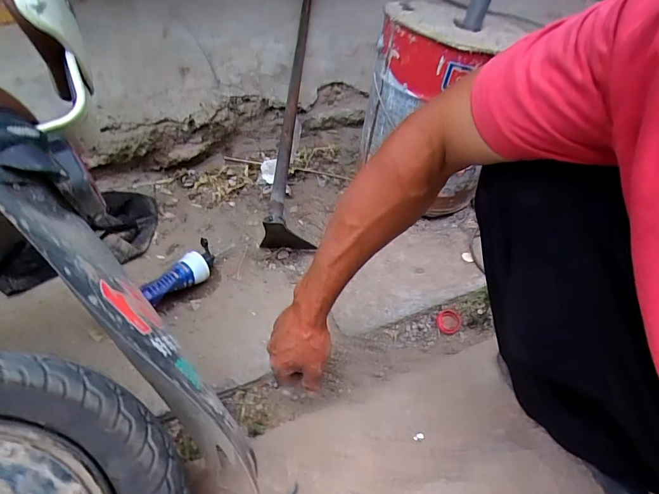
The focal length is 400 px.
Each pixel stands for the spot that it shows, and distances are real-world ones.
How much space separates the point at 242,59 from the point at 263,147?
0.225m

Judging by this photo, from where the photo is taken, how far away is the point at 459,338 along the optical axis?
67.6 cm

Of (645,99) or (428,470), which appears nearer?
(645,99)

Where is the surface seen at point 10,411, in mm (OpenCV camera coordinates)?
(-276, 142, 344)

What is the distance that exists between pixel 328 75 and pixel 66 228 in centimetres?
82.0

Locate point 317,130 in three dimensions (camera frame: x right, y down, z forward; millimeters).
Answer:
(-30, -301, 1026)

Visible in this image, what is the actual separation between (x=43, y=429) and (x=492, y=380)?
55.8 centimetres

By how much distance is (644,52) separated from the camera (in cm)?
21.5

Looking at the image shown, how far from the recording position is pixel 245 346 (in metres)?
0.631

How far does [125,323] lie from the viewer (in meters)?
0.335

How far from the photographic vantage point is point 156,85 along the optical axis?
35.33 inches

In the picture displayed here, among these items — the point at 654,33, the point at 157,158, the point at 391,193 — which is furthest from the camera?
the point at 157,158

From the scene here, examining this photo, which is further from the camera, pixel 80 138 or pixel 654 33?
pixel 80 138

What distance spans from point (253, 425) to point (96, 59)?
33.51 inches

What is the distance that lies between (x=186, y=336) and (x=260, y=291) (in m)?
0.142

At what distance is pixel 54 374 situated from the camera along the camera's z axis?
36.3cm

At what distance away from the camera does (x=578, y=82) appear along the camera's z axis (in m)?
0.251

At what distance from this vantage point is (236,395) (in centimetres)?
58.8

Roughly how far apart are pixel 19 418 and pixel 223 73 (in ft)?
2.663

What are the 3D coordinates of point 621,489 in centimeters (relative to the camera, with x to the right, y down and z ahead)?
(34.2, 28.5, 46.6)

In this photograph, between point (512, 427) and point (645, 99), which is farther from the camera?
point (512, 427)

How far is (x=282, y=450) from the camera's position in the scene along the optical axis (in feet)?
1.725

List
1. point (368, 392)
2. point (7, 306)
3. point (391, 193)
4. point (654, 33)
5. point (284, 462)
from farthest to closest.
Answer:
point (7, 306) > point (368, 392) > point (284, 462) > point (391, 193) > point (654, 33)
